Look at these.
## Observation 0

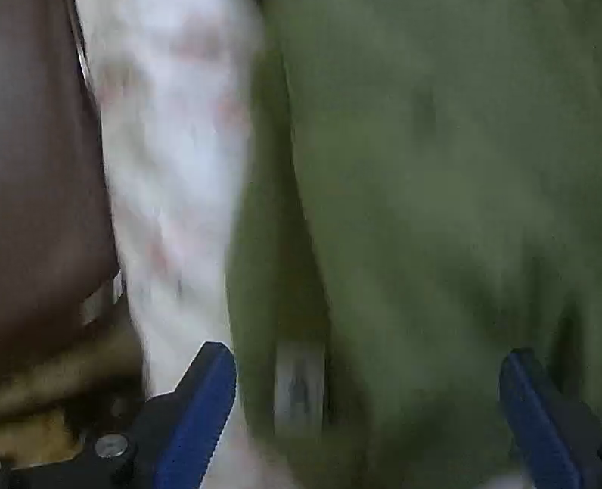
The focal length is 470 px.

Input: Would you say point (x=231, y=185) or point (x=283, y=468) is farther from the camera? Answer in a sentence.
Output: Point (x=231, y=185) is deeper.
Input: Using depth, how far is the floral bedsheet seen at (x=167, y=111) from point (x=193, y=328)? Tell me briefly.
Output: ~12.0 centimeters
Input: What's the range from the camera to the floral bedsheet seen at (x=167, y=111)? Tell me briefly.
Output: 24.7 centimeters or so.
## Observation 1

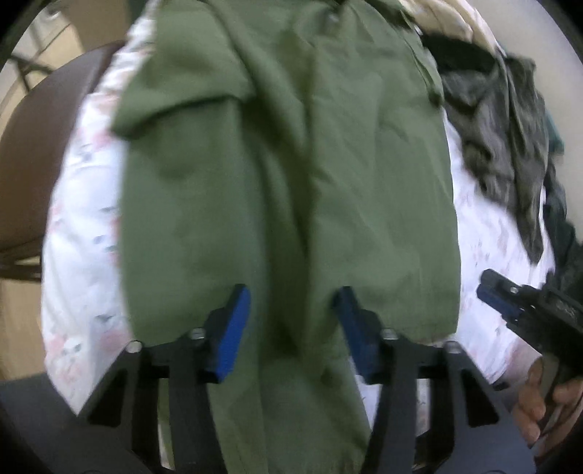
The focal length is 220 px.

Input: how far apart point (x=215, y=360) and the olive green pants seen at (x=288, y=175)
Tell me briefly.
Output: Approximately 12.0 centimeters.
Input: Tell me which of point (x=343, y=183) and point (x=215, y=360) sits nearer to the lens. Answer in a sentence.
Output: It's point (x=215, y=360).
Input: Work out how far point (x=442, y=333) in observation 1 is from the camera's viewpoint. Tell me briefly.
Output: Roughly 18.6 centimeters from the viewpoint.
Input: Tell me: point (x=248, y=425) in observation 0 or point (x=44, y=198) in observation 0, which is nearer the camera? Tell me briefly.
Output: Going with point (x=248, y=425) in observation 0.
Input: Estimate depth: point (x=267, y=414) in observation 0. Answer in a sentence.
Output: The depth is 19.4 centimeters.
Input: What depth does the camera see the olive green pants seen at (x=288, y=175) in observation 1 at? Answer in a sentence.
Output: It's 14.9 centimeters away.
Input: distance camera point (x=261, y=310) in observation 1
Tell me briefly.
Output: Close to 13.9 centimeters.
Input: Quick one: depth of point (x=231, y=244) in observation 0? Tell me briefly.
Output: Close to 22.6 centimeters.
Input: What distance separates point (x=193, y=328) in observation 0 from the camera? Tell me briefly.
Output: Estimated at 21.8 centimeters.
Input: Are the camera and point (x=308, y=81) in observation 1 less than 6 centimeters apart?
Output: No
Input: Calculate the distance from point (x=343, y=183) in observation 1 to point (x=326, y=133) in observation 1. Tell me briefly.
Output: Roughly 3.7 centimeters.
